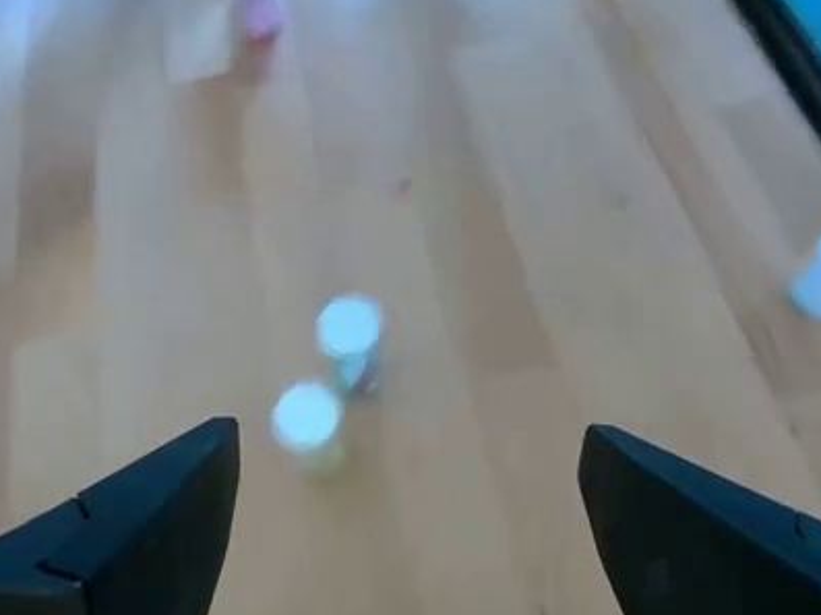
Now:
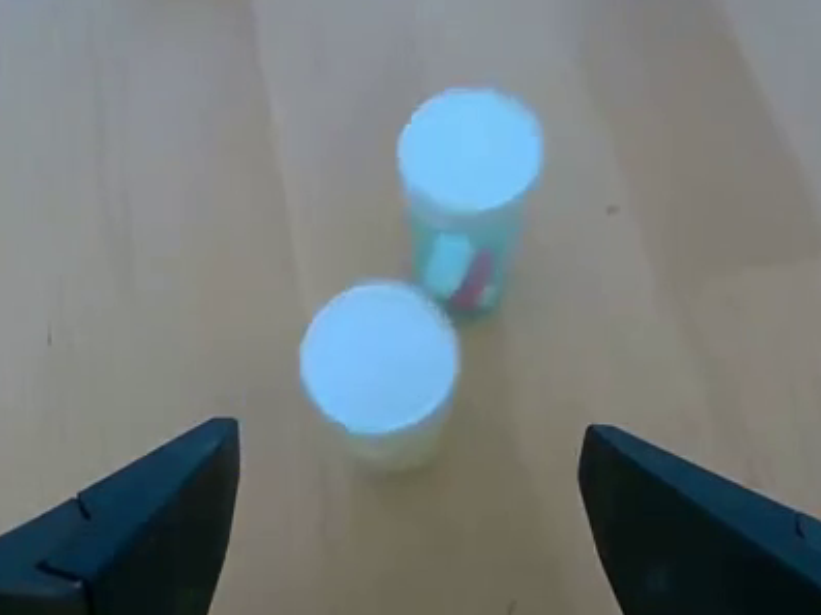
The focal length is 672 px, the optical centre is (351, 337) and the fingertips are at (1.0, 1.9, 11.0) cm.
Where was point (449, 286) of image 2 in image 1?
[353, 382]
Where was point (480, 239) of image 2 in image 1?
[366, 359]
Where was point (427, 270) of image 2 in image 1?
[341, 374]
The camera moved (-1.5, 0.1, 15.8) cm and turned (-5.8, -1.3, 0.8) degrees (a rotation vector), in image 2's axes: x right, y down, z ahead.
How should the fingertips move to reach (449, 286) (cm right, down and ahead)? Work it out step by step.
Same point in image 1: (353, 382)
Lens distortion: small
With the camera's turn undone = (353, 382) rotated by (5.8, 1.3, -0.8) degrees = (368, 314)
Disparity in x = 368 − 449 = -81 px
Pixels from centre = 368 − 351 = 17 px
Depth = (focal length × move right − pixels from centre × move ahead) / disparity = (672 × (-1.5) − 17 × 15.8) / (-81) = (-1008 − 268.6) / (-81) = -1276.6 / (-81) = 15.8 cm
Right of the camera = (x − centre x) × depth / focal length = (449 − 351) × 15.8 / 672 = 2.3 cm
Down from the camera = (y − centre y) × depth / focal length = (286 − 337) × 15.8 / 672 = -1.2 cm
From the fingertips = (right, down, depth) − fingertips = (2.3, -1.2, 15.8) − (1.0, 1.9, 11.0) = (1.3, -3.1, 4.8) cm
Is that point where the fingertips would close? no
